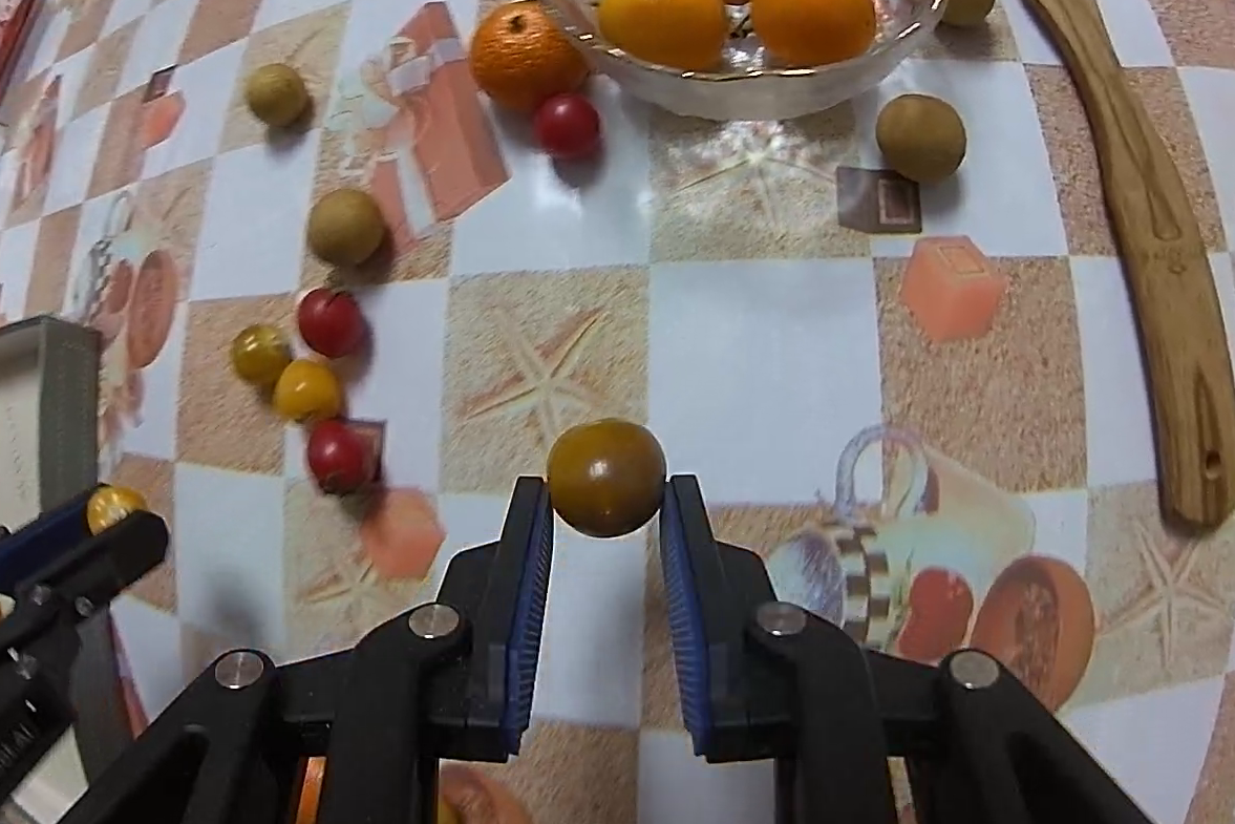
Ignore everything else; how wide is the red tomato at (x=567, y=124)? 2.0 cm.
How wide does the darker olive-yellow tomato at (x=605, y=478) measure? 2.1 cm.
From the camera's point of view, is the darker olive-yellow tomato at (x=605, y=478) or the wooden back scratcher farther away? The wooden back scratcher.
